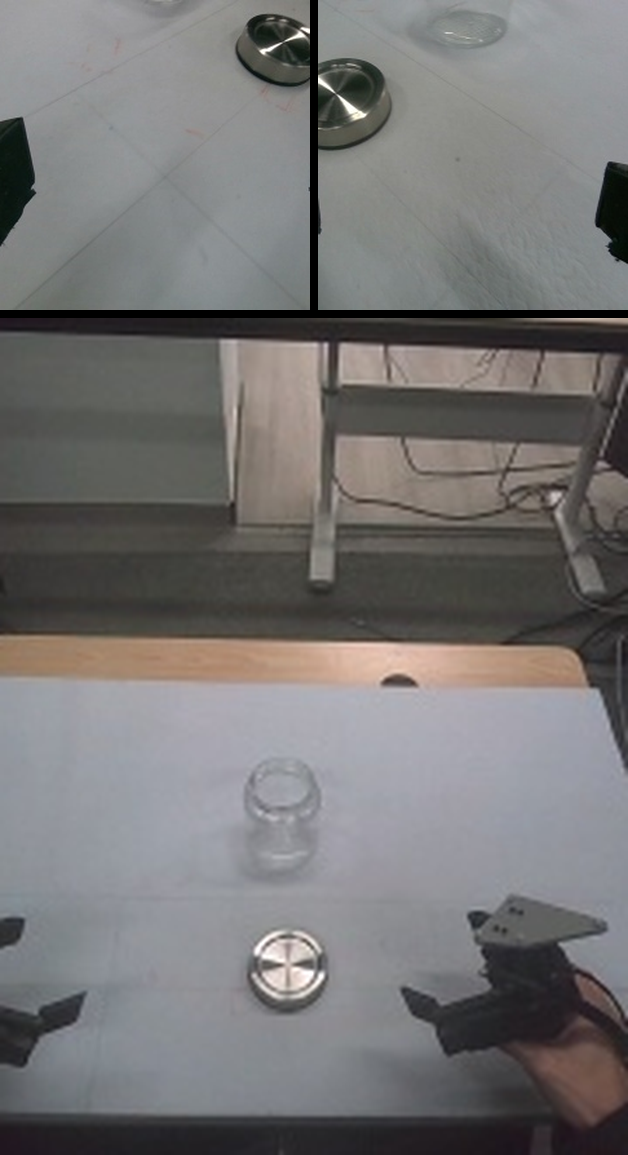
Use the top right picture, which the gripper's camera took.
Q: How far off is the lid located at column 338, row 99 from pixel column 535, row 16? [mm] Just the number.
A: 208
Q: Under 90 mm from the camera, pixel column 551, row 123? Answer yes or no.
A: No
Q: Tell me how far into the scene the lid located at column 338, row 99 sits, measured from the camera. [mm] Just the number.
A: 180
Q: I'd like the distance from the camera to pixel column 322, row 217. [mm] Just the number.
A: 151
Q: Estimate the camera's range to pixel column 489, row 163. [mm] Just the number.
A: 182
